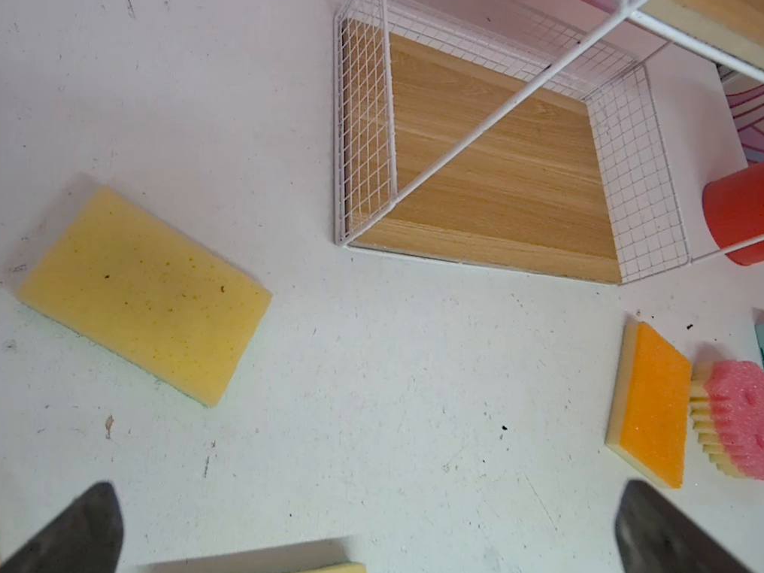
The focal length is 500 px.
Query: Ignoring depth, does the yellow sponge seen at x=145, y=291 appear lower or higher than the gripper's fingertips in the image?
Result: The yellow sponge seen at x=145, y=291 is higher in the image.
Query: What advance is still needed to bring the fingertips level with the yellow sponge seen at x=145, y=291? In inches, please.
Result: The yellow sponge seen at x=145, y=291 is 7 in ahead.
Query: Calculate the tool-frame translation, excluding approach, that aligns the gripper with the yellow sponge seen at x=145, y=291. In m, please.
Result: Move 0.12 m to the left and 0.07 m down.
